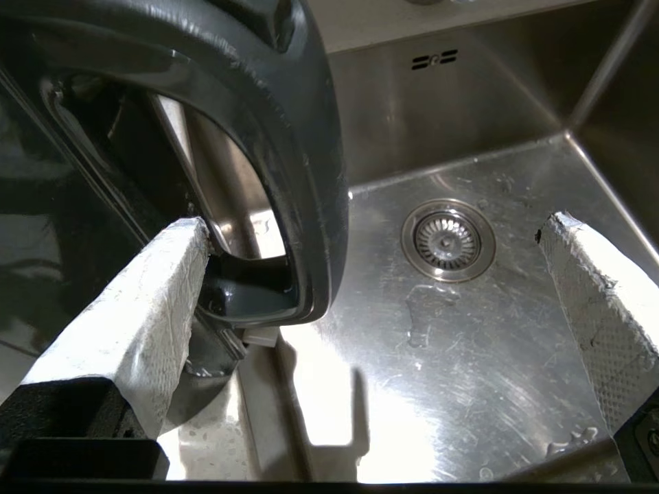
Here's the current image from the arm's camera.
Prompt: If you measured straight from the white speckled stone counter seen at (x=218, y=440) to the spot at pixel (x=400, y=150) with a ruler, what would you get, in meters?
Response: 0.421 m

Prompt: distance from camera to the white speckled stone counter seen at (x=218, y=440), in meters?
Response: 0.245 m

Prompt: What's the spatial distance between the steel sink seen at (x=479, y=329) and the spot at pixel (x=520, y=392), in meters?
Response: 0.078 m

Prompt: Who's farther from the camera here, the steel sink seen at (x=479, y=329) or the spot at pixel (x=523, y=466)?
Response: The steel sink seen at (x=479, y=329)

